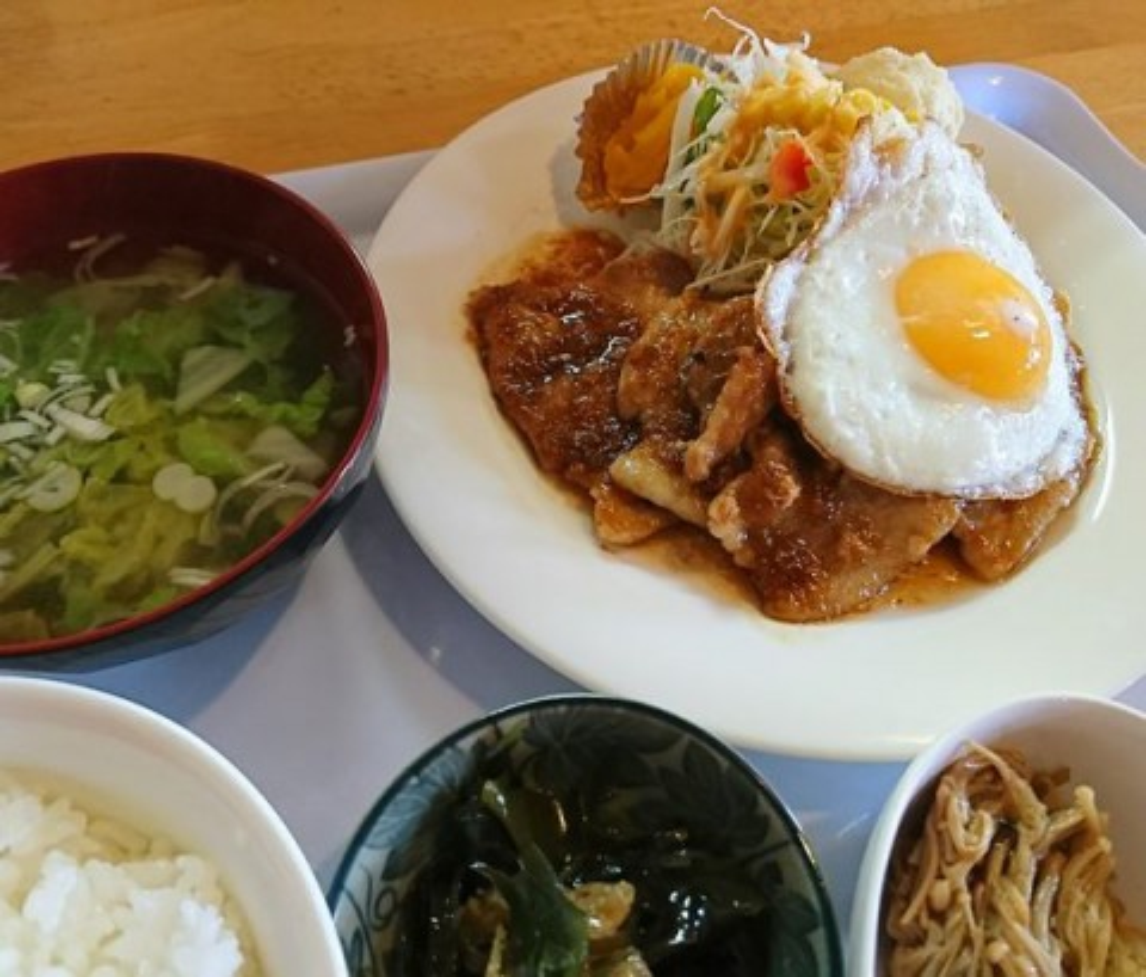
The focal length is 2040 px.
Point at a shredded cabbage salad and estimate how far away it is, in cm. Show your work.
Pixel: (755, 161)
Edges: (695, 283), (805, 44)
Size in the image = √((805 - 695)² + (283 - 44)²) = 263 px
True size ≈ 8.0 cm
Depth = focal length · true size / size in the image = 2040 · 8.0 / 263 = 62.1 cm
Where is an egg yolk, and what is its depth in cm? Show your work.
Pixel: (975, 326)
Edges: (908, 266), (1042, 385)
Size in the image = √((1042 - 908)² + (385 - 266)²) = 179 px
True size ≈ 5.1 cm
Depth = focal length · true size / size in the image = 2040 · 5.1 / 179 = 58.1 cm
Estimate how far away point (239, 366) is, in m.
0.549
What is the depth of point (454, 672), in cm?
53.5
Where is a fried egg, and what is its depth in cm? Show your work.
Pixel: (925, 330)
Edges: (853, 144), (1001, 498)
Size in the image = √((1001 - 853)² + (498 - 144)²) = 384 px
True size ≈ 10.9 cm
Depth = focal length · true size / size in the image = 2040 · 10.9 / 384 = 57.9 cm
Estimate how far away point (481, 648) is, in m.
0.539
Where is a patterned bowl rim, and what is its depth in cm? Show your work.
Pixel: (600, 703)
Edges: (404, 770), (796, 818)
Size in the image = √((796 - 404)² + (818 - 770)²) = 395 px
True size ≈ 8.7 cm
Depth = focal length · true size / size in the image = 2040 · 8.7 / 395 = 44.9 cm
